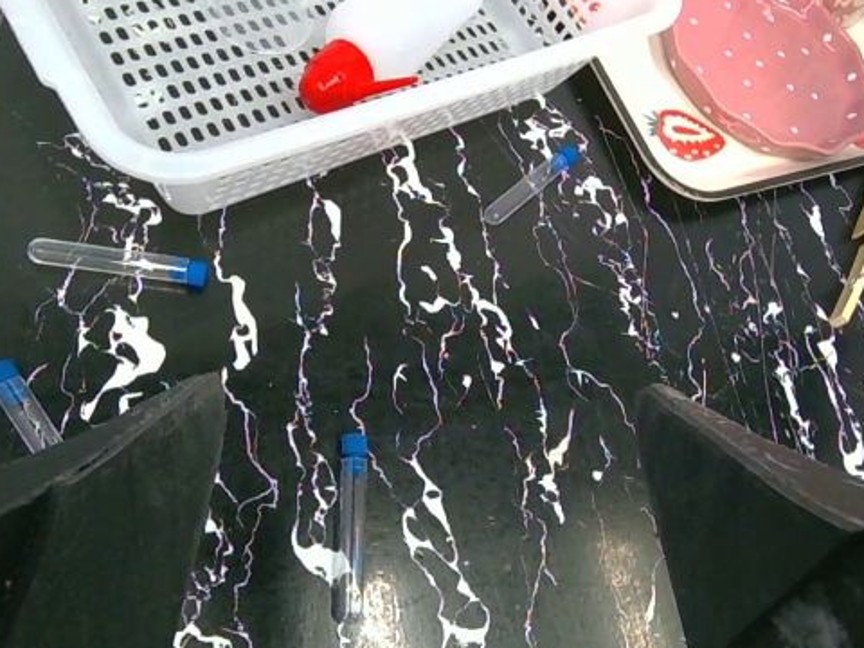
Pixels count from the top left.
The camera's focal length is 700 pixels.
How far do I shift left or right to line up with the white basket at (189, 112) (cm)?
14.5 cm left or so.
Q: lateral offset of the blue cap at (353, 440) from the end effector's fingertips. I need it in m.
0.043 m left, roughly.
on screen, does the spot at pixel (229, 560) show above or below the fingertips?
In the image, the spot at pixel (229, 560) is below the fingertips.
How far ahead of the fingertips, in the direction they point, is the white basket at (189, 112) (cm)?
26.4 cm or so.
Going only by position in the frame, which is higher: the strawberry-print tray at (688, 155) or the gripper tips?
In the frame, the strawberry-print tray at (688, 155) appears higher than the gripper tips.
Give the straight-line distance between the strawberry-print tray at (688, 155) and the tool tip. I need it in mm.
Looks like 424 mm.
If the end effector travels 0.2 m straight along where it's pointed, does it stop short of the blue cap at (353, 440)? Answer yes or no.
no
